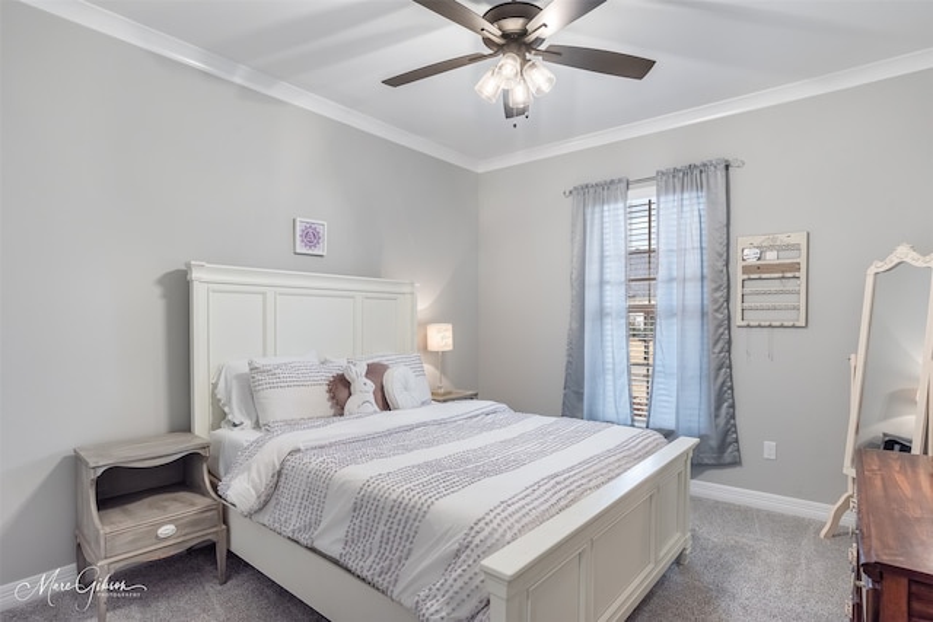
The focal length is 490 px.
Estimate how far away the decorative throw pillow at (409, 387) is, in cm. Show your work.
Endpoints: (382, 386), (429, 386)
Physical size ~ 28.6 cm
Size in pixels = 429 - 382 = 47 px
Distance from the camera = focal length * physical size / size in pixels = 490 * 28.6 / 47 = 298.2 cm
